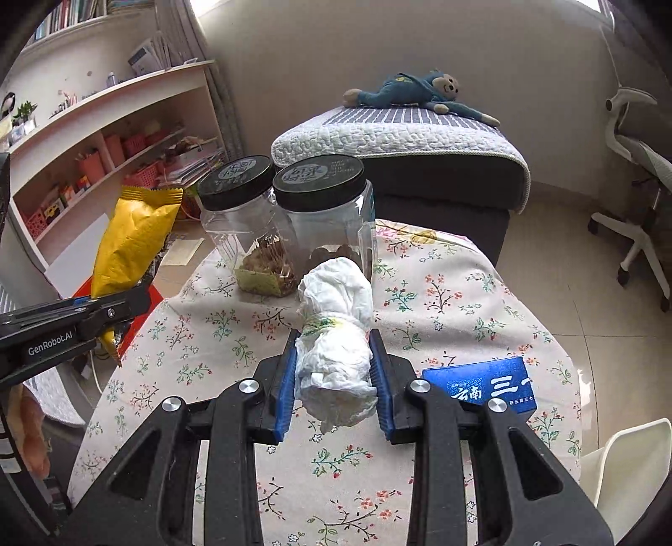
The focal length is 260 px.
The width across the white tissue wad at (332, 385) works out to 1.2 inches.
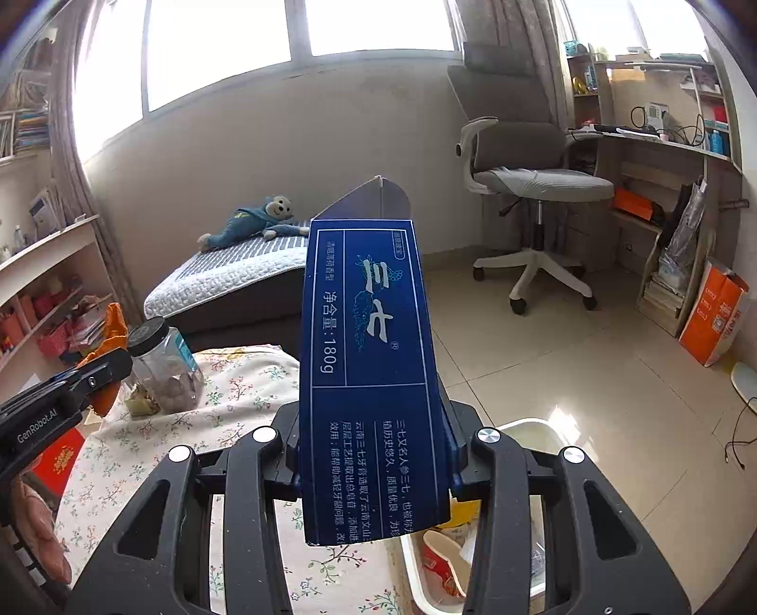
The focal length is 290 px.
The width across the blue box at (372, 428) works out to 1.7 inches.
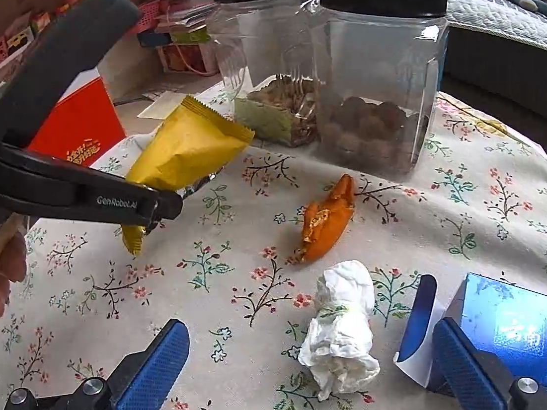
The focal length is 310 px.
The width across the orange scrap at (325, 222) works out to 1.2 inches.
